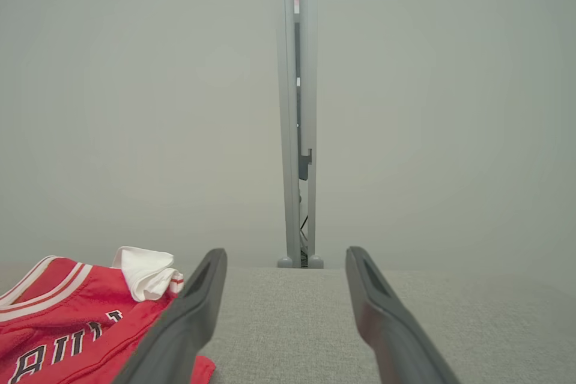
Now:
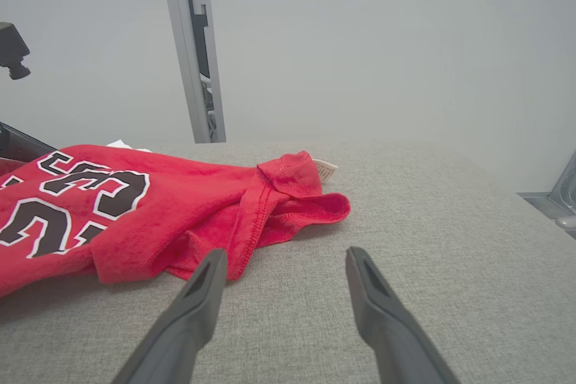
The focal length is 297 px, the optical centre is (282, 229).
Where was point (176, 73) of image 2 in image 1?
[280, 198]
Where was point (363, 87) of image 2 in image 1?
[451, 212]
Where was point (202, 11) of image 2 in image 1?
[308, 153]
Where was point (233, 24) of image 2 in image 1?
[332, 162]
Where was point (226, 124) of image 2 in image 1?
[317, 239]
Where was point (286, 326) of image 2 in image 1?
out of view
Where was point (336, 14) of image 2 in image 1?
[426, 153]
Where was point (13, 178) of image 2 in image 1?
hidden
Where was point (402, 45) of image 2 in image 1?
[491, 176]
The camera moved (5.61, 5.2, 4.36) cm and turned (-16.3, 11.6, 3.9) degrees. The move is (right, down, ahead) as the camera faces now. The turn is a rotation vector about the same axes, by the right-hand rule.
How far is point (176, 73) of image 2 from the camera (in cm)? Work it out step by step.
In image 1: (280, 198)
Lens distortion: small
With the camera's turn undone = (280, 198) rotated by (16.3, -11.6, -3.9) degrees = (211, 108)
Shift in x = 211 - 176 = 35 px
Pixels from centre = 211 - 282 = -71 px
Depth = (focal length * move right - pixels from centre * move ahead) / shift = (297 * 5.61 - (-71) * 4.36) / 35 = (1666.17 - (-309.56)) / 35 = 1975.73 / 35 = 56.4 cm
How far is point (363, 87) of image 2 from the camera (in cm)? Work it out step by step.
In image 1: (451, 212)
Lens distortion: small
With the camera's turn undone = (451, 212) rotated by (16.3, -11.6, -3.9) degrees = (382, 119)
Shift in y = 119 - 87 = 32 px
Pixels from centre = 119 - 229 = -110 px
Depth = (focal length * move down - pixels from centre * move ahead) / shift = (297 * 5.2 - (-110) * 4.36) / 32 = (1544.4 - (-479.6)) / 32 = 2024 / 32 = 63.2 cm
